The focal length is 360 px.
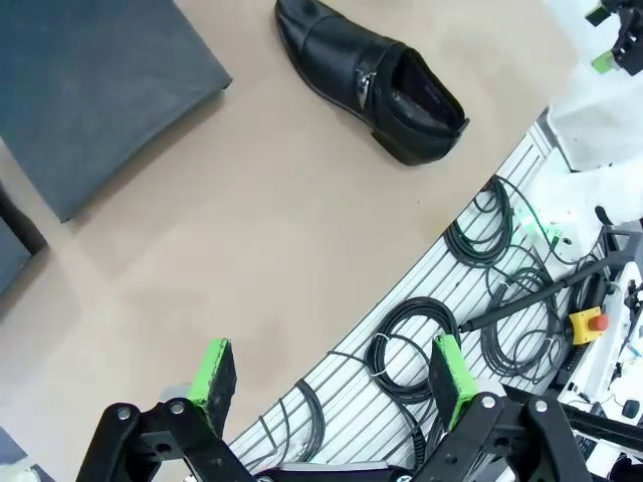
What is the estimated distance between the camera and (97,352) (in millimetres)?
331

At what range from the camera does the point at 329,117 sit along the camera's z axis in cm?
41.1

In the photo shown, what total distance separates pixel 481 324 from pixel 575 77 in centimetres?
153.7

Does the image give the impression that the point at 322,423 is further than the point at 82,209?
Yes

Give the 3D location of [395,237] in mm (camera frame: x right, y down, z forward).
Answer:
(90, -7, 431)

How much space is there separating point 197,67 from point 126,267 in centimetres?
21.5

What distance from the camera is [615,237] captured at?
1696mm

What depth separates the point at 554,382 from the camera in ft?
2.221

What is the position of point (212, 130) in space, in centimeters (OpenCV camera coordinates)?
(-11.8, -12.4, 37.3)

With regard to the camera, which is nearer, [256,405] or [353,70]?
[353,70]

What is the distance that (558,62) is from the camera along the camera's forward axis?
0.548 m

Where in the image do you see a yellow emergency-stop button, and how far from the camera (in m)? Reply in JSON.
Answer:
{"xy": [588, 323], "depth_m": 0.644}

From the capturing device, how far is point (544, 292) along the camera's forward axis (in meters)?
0.651

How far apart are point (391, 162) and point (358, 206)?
0.073 m

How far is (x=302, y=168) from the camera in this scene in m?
0.401

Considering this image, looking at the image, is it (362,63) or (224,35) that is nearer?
(362,63)

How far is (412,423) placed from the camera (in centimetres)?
58.0

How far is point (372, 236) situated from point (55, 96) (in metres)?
0.372
